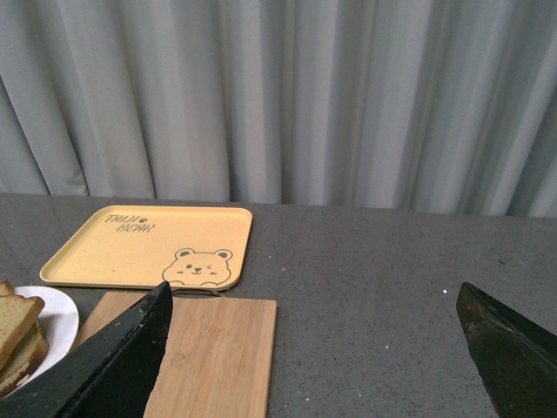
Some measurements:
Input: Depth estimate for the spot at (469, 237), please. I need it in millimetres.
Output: Approximately 626 mm.
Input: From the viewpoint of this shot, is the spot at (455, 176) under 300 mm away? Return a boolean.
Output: False
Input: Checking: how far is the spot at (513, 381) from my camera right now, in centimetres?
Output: Approximately 7.9 cm.
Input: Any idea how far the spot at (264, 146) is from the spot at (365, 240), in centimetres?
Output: Approximately 26.2 cm.
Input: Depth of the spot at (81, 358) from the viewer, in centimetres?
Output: Approximately 6.9 cm.
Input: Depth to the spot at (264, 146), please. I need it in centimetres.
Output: Approximately 67.7 cm.
